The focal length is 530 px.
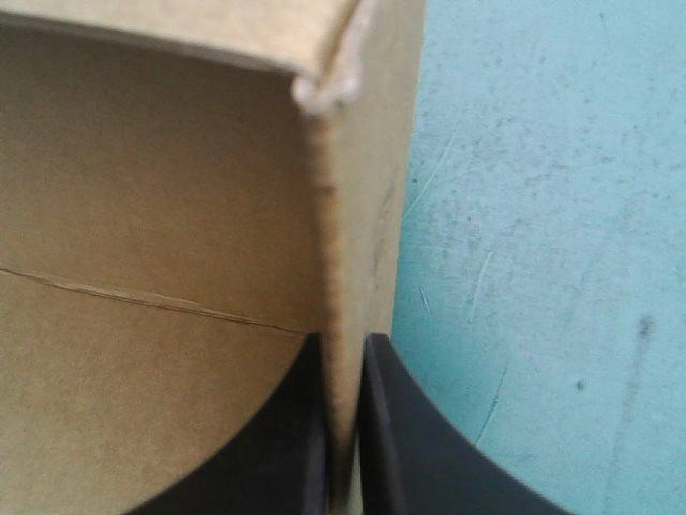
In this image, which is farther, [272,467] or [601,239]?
[601,239]

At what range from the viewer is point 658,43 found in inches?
9.75

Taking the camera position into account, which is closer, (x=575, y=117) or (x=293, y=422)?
(x=293, y=422)

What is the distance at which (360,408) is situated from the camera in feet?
0.33

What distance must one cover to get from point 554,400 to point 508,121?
12.8cm

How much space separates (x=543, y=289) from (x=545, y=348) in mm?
26

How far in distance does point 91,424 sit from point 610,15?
0.29 m

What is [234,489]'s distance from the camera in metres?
0.06

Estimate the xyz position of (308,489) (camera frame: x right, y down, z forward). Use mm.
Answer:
(-4, 31, 64)

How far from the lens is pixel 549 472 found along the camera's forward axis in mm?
229

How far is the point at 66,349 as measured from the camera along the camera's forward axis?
0.718 ft

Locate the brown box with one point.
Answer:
(162, 215)

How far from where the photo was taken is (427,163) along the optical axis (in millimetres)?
254

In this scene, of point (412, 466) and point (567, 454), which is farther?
point (567, 454)

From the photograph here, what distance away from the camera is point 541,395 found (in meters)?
0.23

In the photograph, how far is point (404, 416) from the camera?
3.31 inches

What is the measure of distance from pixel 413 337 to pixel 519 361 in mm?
47

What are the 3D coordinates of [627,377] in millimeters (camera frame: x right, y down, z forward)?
(123, 62, 230)
